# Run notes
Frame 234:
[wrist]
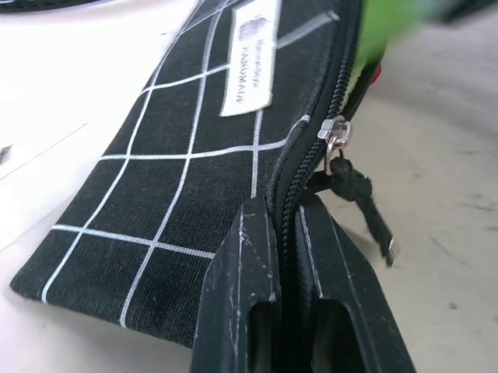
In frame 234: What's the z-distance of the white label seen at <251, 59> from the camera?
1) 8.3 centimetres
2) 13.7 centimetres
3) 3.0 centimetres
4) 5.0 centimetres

2

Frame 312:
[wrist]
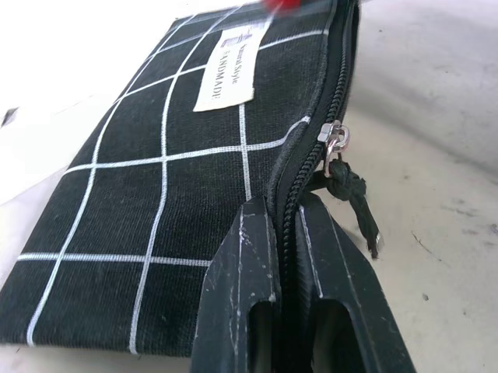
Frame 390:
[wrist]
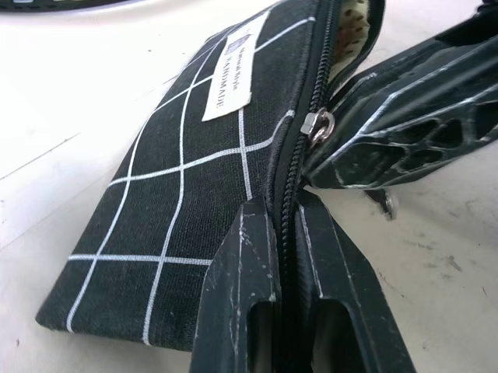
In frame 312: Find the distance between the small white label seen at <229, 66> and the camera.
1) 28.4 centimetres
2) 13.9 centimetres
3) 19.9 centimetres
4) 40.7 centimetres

2

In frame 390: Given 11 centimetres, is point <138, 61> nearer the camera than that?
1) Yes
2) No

2

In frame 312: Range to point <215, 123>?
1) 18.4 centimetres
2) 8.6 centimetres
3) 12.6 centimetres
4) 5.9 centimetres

3

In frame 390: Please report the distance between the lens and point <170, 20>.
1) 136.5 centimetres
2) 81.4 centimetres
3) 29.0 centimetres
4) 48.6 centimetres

3

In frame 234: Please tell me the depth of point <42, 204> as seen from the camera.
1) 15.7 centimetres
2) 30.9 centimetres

1

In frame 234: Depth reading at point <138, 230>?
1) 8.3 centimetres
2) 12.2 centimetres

2

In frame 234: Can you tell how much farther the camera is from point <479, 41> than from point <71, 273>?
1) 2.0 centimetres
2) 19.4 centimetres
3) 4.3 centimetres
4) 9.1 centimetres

4

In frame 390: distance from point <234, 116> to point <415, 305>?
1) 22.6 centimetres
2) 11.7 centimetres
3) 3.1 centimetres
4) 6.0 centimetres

2

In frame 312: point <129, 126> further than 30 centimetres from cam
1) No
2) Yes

1

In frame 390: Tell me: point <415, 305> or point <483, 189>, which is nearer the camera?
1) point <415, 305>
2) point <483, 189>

1

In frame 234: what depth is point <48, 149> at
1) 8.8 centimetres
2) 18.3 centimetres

2

